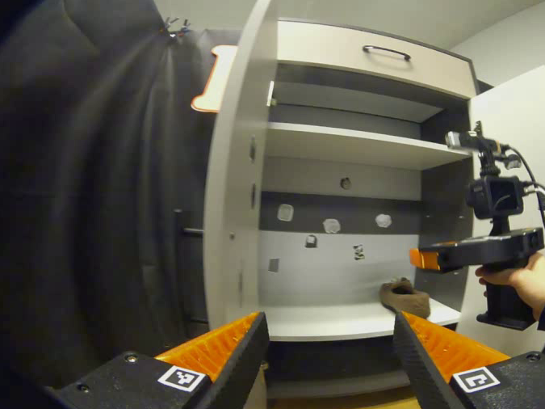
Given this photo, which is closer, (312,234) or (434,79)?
(434,79)

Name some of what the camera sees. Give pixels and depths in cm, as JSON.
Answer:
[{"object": "shoe cabinet", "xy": [372, 57], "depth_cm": 48.7}]

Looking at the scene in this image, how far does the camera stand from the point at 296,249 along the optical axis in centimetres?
75.7

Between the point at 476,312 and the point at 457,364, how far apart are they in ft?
1.815

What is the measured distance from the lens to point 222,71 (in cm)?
82.4

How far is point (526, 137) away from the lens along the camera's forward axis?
0.302 metres

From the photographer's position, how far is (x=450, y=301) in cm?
52.1

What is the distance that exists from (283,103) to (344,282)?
0.668 metres

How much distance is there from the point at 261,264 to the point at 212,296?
57.0cm

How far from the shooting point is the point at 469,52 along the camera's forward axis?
5.193ft

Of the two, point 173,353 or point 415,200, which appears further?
point 415,200

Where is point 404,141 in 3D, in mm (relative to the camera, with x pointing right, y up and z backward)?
(278, 159, -488)

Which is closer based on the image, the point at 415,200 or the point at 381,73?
the point at 381,73

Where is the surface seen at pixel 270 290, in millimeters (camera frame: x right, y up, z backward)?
(-15, -298, -756)

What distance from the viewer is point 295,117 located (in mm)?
783

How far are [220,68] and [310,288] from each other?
91.6cm

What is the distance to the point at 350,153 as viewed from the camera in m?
0.635

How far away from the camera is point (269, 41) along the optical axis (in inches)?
12.29
